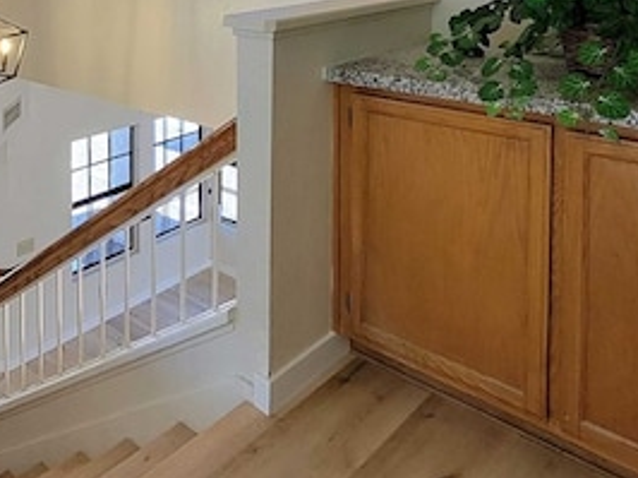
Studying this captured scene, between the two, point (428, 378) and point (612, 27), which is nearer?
point (612, 27)

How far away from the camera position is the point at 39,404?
309 cm

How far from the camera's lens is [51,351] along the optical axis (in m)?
4.95

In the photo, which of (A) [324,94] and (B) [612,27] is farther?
(A) [324,94]

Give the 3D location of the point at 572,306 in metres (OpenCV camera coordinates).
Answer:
(0.56, 0.13, 1.96)

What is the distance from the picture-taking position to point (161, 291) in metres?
6.80

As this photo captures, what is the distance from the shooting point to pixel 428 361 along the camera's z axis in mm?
2227

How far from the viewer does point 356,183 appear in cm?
221

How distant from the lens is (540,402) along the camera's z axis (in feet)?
6.76

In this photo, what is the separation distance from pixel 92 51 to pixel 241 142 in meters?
2.53

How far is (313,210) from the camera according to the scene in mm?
2192

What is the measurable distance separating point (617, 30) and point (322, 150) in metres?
0.77

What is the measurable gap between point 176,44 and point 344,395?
216 centimetres

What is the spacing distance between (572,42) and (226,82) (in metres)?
1.95

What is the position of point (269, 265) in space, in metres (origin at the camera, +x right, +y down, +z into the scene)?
(-0.14, 0.06, 2.07)

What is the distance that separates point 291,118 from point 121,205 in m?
0.71

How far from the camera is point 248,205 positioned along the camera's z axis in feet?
6.72

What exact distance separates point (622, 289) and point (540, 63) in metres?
0.70

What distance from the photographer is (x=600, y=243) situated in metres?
1.89

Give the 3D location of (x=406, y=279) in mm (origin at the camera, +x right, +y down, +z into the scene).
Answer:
(220, 97, 2206)

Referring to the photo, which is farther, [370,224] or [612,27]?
[370,224]
